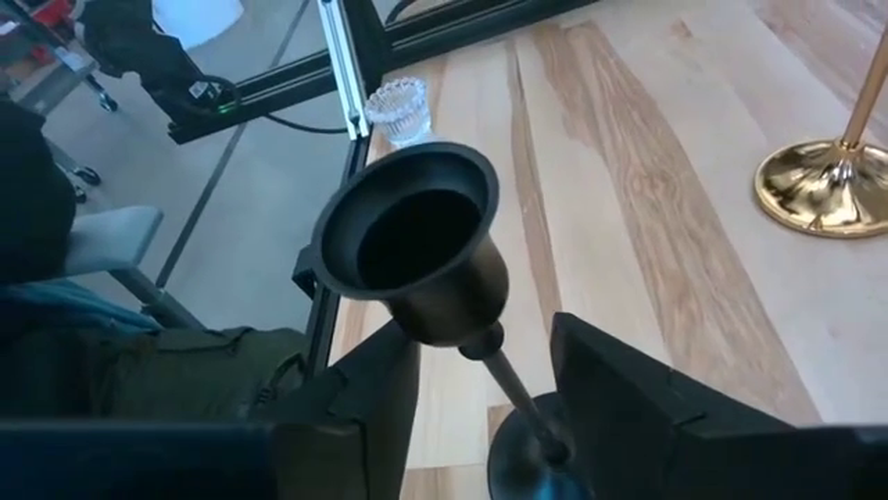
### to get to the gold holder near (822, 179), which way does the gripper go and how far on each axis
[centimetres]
Right: 17.6 cm, up: 1.1 cm, forward: 12.6 cm.

